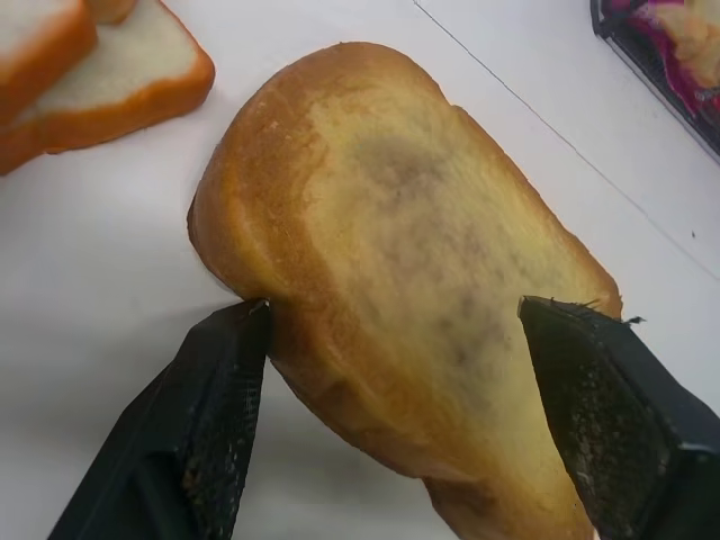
distance from camera to pixel <51, 167>, in centimetres? Spell it out. Ten centimetres.
What's the 3D distance pixel <673, 413> to the bread slice located at <417, 293>, in centimetres? Spell it out. Six centimetres.
How far does the bread slice located at <417, 293> lie from the point of view of this shot, in centimetres? Spell it out. Eleven centimetres.
How far away from the viewer does pixel <98, 241> sit, in centimetres? Spell it out. Ten centimetres.
How far is pixel <51, 167> away from pixel <654, 465>, in centimetres? Spell it out. Twelve centimetres.
What distance is pixel <51, 133> from the camera at, in centimetres? Spell it out. Nine centimetres.
Is distance camera to pixel <654, 465> smaller than 8 centimetres? Return a boolean. True
Next: depth of pixel <664, 242> minus depth of pixel <673, 413>. I need it in centimetres. Spell it out. Twenty centimetres.
